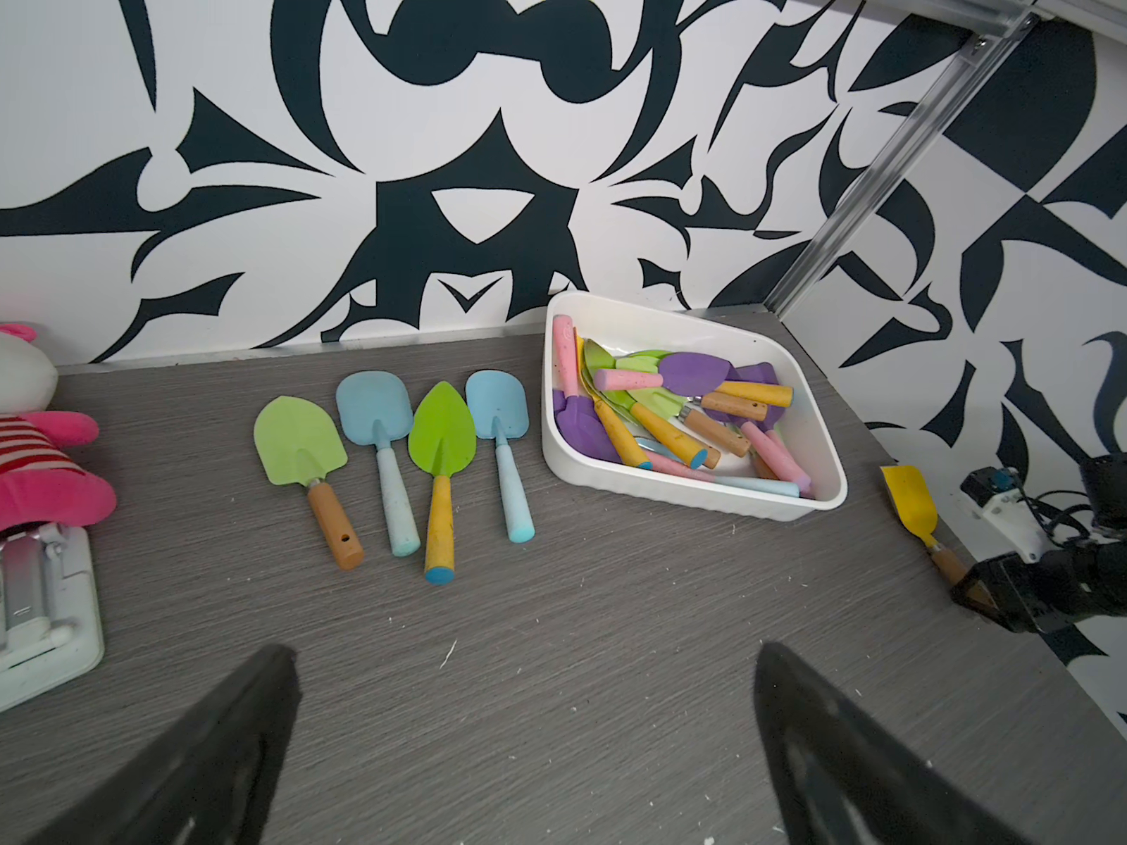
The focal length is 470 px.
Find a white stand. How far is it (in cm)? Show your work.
Pixel: (38, 643)
Edge pixels: (16, 534), (41, 692)
Apparent size = √((41 - 16)² + (692 - 534)²) = 160 px
True size ≈ 10.7 cm
Distance = focal length × true size / apparent size = 470 × 10.7 / 160 = 31.4 cm
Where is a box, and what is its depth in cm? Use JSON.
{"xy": [630, 327], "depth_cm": 63.4}
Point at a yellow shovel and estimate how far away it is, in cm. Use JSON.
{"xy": [906, 485], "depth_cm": 62.6}
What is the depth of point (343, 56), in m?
0.379
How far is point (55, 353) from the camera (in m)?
0.468
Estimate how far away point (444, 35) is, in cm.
39.4
